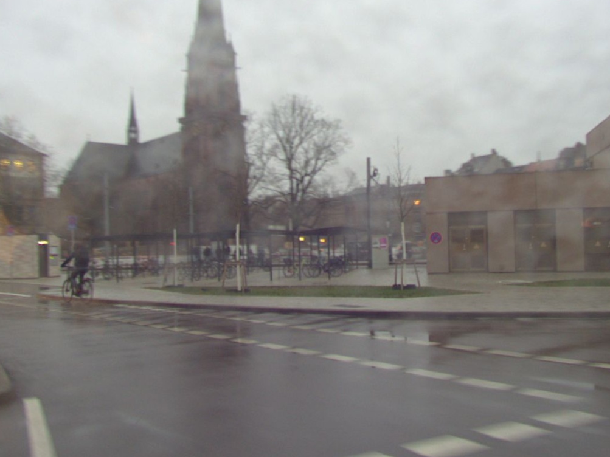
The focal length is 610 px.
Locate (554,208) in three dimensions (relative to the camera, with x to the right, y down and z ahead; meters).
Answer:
(11.44, -0.88, 27.72)

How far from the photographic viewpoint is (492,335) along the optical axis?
92.1 ft

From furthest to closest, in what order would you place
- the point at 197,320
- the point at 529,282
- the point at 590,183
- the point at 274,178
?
the point at 274,178 → the point at 590,183 → the point at 529,282 → the point at 197,320

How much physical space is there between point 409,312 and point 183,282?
70.3 ft

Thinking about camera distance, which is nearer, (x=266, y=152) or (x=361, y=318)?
(x=361, y=318)

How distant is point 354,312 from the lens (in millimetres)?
13342

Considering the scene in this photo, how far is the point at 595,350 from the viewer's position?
88.4 feet

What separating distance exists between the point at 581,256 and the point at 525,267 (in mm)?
2432

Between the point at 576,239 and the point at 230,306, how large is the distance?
18799mm

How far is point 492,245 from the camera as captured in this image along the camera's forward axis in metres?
28.2

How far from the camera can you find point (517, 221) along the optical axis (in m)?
28.3

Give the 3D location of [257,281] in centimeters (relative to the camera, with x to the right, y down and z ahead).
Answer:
(-247, 265, 3148)

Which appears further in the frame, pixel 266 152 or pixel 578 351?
pixel 266 152

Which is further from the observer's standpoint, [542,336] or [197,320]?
[542,336]

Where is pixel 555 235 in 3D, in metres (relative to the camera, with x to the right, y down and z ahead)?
(11.54, 0.31, 27.89)

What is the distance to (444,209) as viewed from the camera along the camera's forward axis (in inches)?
1132

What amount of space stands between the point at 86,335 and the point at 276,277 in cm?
1698

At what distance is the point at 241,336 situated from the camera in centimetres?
2113

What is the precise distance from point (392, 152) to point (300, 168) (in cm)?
5206

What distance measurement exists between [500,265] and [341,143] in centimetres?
5256

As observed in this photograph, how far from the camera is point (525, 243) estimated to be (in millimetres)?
28218

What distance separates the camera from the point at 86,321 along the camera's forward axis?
17.7 meters

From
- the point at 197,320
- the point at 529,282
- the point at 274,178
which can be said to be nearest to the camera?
the point at 197,320
